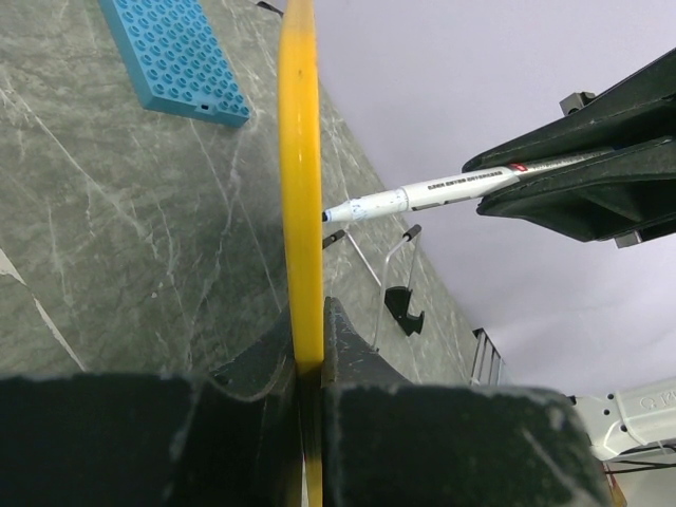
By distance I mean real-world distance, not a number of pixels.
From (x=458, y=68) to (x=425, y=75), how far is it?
0.185 feet

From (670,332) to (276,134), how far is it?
0.72 meters

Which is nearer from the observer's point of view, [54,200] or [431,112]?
[54,200]

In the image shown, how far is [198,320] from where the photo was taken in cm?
32.0

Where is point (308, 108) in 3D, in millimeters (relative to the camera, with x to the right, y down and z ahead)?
(-4, -23, 64)

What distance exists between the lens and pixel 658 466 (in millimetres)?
710

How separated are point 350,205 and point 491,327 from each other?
754 millimetres

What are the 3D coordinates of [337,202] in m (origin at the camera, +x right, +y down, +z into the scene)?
(0.001, -0.076, 0.585)

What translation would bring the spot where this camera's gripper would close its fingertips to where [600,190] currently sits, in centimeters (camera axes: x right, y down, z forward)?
(11.1, -4.4, 1.4)

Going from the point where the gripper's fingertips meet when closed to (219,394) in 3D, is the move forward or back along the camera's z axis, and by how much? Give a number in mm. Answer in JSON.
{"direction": "back", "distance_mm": 109}

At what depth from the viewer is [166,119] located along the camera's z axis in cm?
38.9

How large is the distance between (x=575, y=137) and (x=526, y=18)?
1.950 ft

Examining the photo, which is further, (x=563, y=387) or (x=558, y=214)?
(x=563, y=387)

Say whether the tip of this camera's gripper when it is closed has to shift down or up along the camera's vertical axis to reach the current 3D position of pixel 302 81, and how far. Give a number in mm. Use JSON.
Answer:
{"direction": "up", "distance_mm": 45}

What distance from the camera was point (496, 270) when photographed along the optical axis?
77.1 centimetres

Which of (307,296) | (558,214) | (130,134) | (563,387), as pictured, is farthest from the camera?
(563,387)

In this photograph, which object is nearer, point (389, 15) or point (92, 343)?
point (92, 343)

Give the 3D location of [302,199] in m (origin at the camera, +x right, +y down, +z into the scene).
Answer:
(-0.005, -0.009, 0.067)

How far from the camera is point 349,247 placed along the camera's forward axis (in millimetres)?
555

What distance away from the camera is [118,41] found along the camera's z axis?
1.238 ft

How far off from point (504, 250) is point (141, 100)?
62.9 cm

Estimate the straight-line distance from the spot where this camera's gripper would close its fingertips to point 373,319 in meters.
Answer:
0.38

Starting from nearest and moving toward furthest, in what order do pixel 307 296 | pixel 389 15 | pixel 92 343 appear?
pixel 307 296 → pixel 92 343 → pixel 389 15

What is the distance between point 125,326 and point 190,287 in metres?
0.06

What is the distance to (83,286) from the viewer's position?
263 millimetres

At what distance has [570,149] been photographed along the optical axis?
0.16 meters

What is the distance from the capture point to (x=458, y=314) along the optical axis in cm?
76.5
